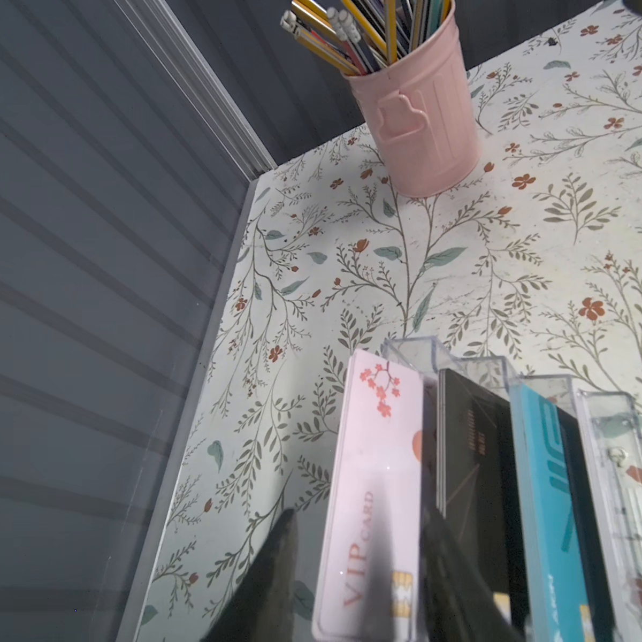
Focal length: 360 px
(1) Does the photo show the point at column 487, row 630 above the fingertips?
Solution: No.
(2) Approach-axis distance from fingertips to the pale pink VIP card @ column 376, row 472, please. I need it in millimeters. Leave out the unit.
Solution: 29
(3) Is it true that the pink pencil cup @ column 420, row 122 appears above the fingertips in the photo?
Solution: Yes.
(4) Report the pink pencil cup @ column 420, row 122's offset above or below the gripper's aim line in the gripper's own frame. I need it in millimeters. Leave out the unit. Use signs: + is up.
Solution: 92
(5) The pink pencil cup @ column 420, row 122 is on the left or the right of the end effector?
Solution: right
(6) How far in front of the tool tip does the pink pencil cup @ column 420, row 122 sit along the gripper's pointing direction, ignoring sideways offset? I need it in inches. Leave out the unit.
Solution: 10.3
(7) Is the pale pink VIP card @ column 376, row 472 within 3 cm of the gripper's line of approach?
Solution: Yes.
